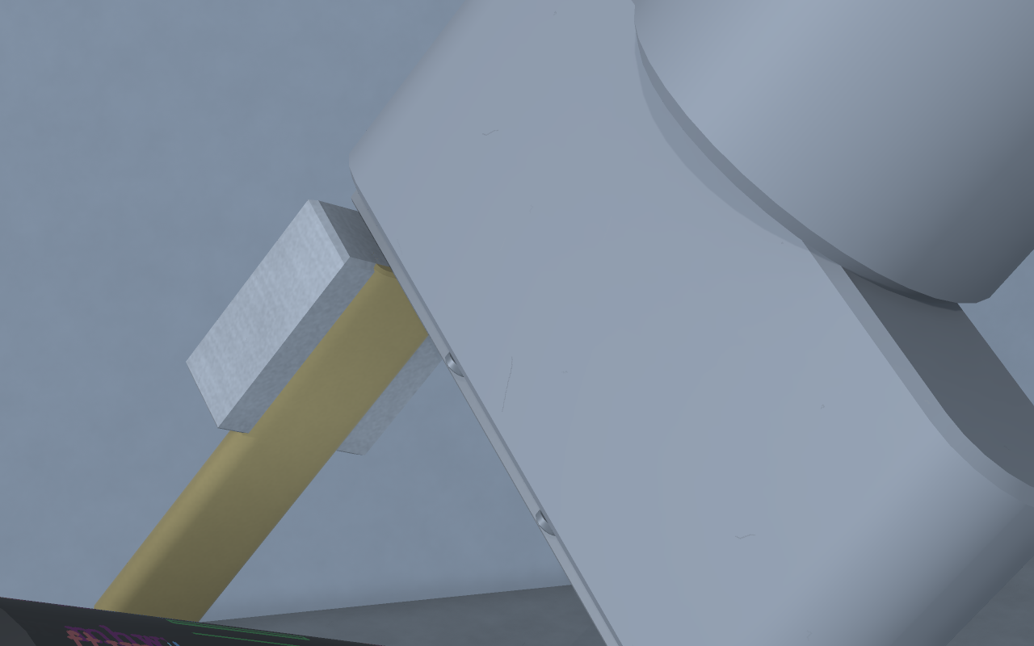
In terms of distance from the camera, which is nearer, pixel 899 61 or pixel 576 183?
pixel 899 61

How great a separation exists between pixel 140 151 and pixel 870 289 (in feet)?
9.905

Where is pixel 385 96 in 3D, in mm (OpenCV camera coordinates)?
(-162, -279, 3400)

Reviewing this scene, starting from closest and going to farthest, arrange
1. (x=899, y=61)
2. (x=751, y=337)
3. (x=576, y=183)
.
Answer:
(x=899, y=61)
(x=751, y=337)
(x=576, y=183)

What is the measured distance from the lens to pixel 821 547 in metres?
0.371

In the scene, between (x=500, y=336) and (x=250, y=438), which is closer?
(x=500, y=336)

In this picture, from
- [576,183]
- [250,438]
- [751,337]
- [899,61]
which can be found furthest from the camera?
[250,438]

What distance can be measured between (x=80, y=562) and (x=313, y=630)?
0.308 meters

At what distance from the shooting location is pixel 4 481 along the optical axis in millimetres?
3442

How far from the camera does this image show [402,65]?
3.392m

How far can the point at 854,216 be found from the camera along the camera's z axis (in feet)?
1.222

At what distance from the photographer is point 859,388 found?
372 millimetres

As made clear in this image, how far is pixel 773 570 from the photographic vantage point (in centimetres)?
37.7

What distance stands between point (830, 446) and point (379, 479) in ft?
10.493

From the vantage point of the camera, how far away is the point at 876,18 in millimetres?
362

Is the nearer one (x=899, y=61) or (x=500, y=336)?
(x=899, y=61)

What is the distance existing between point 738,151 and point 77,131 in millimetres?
3010

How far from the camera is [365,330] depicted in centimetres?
46.2

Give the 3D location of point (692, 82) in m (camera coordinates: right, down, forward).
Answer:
(0.024, -0.033, 0.378)

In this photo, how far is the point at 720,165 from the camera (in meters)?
0.378

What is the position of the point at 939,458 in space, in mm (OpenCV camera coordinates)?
(55, 18, 361)

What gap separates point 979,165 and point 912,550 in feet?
0.171

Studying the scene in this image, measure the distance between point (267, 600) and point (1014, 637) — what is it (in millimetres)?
958
